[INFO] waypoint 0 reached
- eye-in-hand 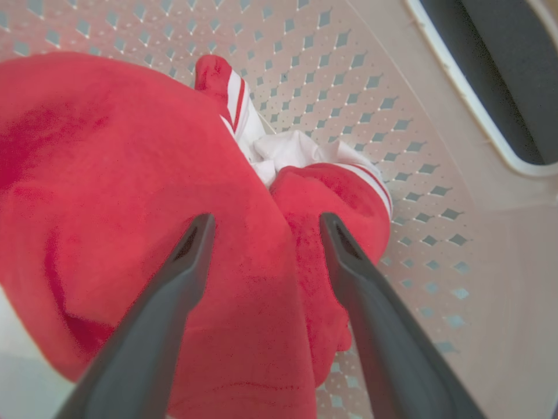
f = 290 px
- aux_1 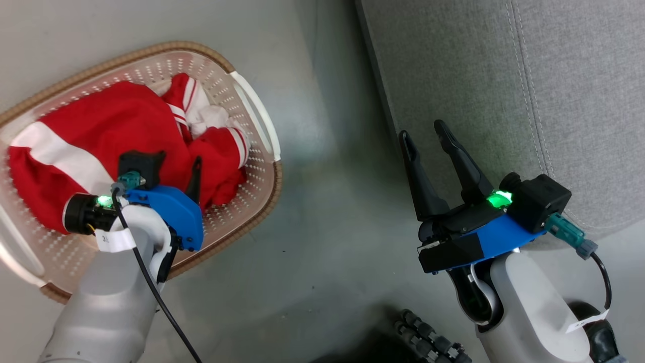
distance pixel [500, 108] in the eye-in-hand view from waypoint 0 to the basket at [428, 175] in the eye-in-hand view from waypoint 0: 0.228 m
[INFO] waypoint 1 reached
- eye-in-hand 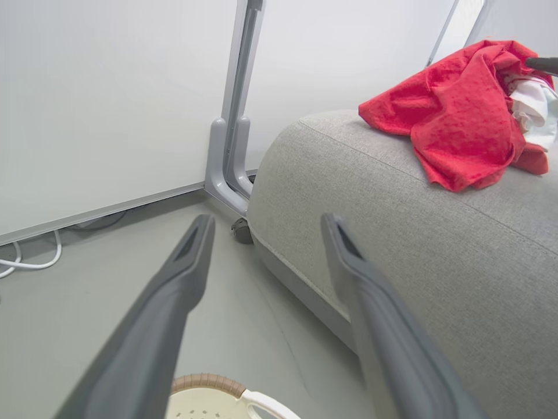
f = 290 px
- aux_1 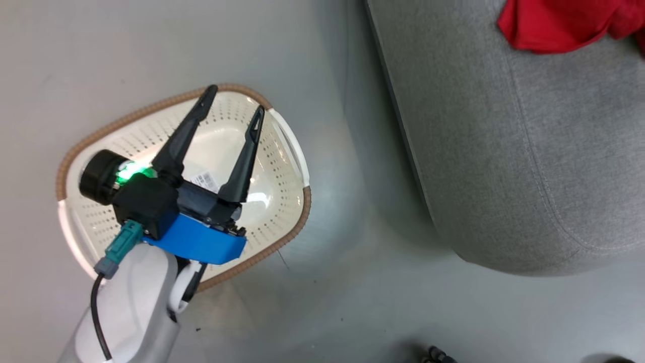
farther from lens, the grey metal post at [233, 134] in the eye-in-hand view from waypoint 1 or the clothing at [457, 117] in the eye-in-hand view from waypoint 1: the grey metal post
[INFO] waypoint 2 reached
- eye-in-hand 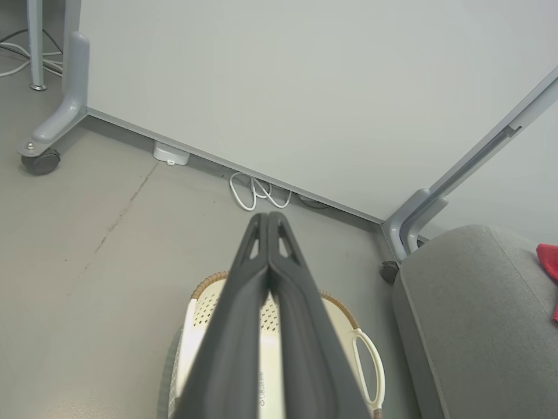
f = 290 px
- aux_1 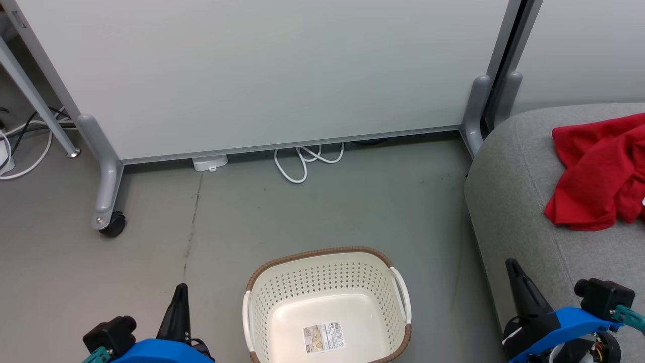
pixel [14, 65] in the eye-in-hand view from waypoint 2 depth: 0.762 m
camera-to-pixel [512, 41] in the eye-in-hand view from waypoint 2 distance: 0.564 m
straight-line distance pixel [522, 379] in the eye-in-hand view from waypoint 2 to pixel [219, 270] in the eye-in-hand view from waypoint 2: 0.543 m
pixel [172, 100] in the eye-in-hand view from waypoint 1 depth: 0.532 m
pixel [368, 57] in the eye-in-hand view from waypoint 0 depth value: 0.120 m
